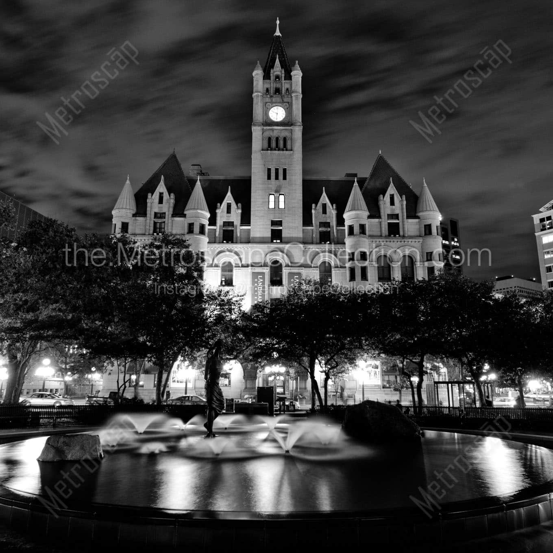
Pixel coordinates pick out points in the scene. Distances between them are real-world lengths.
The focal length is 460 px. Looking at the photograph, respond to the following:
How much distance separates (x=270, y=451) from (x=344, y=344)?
21.9 metres

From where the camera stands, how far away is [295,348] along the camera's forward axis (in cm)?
3566

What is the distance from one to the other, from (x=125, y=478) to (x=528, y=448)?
1330 centimetres

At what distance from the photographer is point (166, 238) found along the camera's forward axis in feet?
119

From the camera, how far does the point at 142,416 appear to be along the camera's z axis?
26531 millimetres

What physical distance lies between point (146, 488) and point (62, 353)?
33.4 meters

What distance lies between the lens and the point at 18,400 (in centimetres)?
3133

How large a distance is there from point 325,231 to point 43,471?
5814 centimetres

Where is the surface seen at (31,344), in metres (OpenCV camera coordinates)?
(-16.32, 4.54, 30.56)

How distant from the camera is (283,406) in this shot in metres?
36.0

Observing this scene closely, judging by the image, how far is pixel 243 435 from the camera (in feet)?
60.8

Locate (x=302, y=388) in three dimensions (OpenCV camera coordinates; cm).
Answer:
(340, 1450, 5941)

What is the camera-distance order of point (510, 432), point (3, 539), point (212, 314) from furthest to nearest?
point (212, 314) > point (510, 432) > point (3, 539)

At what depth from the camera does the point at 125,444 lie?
51.9 ft

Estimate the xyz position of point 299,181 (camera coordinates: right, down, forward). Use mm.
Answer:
(3305, -13903, 67188)

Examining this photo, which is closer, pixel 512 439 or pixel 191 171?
pixel 512 439

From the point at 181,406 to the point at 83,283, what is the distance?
424 inches

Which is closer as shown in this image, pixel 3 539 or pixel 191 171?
pixel 3 539

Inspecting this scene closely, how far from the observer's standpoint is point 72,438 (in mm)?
12656

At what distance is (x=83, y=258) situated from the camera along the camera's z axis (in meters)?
31.9

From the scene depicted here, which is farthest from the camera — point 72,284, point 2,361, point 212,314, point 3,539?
point 2,361

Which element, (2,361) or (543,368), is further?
(2,361)

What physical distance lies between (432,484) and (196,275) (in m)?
32.7
